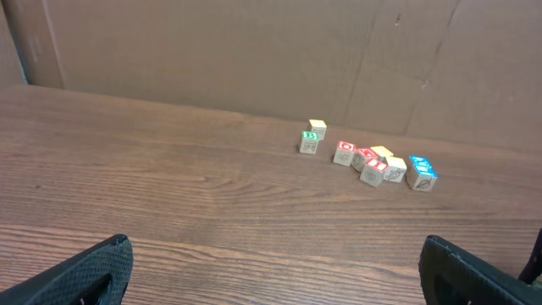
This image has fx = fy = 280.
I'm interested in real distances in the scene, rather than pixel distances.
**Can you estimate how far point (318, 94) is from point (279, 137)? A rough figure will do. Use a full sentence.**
The segment joining point (279, 137) and point (318, 94) has a length of 14 cm.

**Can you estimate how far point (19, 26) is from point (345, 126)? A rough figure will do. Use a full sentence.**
The segment joining point (345, 126) and point (19, 26) has a length of 71 cm.

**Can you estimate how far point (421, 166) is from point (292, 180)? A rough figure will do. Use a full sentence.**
The segment joining point (292, 180) and point (421, 166) has a length of 21 cm.

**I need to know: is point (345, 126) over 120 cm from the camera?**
No

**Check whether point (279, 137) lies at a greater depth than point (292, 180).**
Yes

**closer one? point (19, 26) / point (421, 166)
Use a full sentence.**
Looking at point (19, 26) and point (421, 166), the camera sits closer to point (421, 166).

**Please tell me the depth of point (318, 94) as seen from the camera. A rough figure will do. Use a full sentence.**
The depth of point (318, 94) is 60 cm.

